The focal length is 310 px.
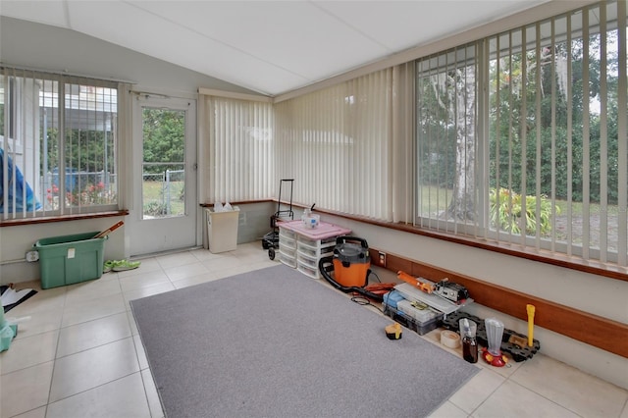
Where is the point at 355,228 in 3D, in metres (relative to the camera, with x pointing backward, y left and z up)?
(-3.73, -0.50, -0.23)

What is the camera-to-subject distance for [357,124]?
3645mm

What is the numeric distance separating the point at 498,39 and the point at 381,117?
124cm

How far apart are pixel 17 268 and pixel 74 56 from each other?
2.43 meters

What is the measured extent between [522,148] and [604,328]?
1.23m

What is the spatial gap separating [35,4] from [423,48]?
368 centimetres

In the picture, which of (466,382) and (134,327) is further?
(134,327)

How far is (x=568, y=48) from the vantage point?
2.01 m

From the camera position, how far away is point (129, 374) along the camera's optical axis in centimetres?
195

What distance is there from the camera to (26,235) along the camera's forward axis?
3.37 meters

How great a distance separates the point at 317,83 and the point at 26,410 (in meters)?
4.00

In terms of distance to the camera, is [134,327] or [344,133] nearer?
[134,327]

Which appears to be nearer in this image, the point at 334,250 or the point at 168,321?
the point at 168,321

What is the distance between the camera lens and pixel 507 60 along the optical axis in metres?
2.32

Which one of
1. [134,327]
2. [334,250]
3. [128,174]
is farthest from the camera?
[128,174]

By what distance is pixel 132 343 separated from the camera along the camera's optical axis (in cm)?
229

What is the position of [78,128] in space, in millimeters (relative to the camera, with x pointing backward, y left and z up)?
(-3627, 2724, 938)

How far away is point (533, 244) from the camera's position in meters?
2.28

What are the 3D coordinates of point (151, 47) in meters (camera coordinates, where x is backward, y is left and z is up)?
(-3.82, 1.98, 1.97)

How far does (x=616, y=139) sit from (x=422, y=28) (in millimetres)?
1567

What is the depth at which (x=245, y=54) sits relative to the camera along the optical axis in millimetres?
3697

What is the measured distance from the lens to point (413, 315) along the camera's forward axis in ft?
8.15

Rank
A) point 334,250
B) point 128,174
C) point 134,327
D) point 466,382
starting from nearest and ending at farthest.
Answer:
point 466,382
point 134,327
point 334,250
point 128,174
